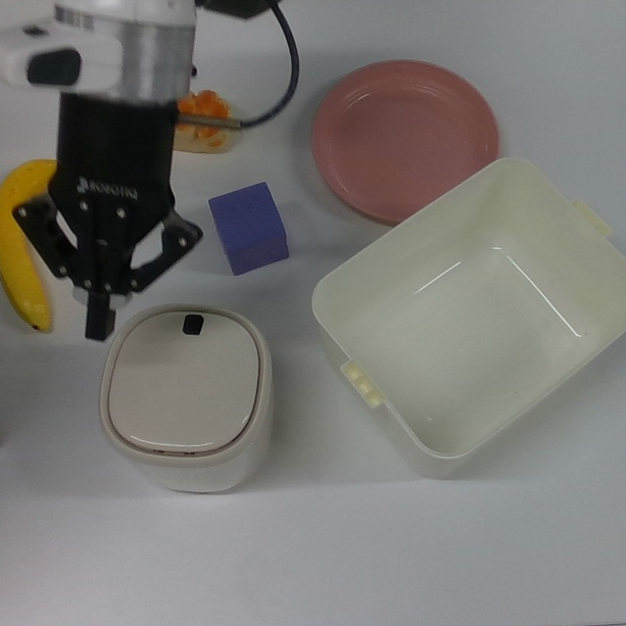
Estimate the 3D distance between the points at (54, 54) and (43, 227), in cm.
13.8
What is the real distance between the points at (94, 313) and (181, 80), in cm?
17.7
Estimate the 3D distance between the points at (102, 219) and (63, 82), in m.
0.11
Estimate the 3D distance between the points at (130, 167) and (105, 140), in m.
0.02
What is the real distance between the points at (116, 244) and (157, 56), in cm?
13.3
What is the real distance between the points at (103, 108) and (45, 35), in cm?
5.8
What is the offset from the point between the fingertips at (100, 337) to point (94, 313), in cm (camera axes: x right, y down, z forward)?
0.1, -1.9, -1.7
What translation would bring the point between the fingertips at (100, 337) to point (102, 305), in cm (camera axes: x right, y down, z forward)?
0.7, -2.4, -1.9
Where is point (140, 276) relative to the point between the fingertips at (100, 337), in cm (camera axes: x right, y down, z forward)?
3.6, -4.5, -2.9
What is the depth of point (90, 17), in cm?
54.7
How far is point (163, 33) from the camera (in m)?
0.56
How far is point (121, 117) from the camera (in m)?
0.57
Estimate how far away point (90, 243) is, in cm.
61.7
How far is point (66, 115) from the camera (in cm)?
58.3
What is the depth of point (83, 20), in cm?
54.9
